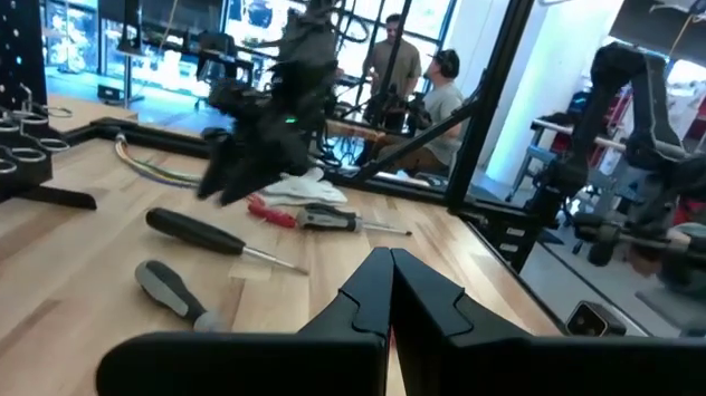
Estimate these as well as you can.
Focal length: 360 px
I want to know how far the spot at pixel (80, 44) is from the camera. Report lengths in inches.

141.7 inches

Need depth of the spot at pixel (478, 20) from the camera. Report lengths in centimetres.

388.3 centimetres

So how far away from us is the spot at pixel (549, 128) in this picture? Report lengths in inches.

135.9 inches

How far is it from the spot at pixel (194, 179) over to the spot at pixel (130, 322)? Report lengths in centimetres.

34.2 centimetres

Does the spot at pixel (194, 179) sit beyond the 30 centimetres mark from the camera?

yes

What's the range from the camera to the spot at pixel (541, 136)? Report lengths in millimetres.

3717 millimetres

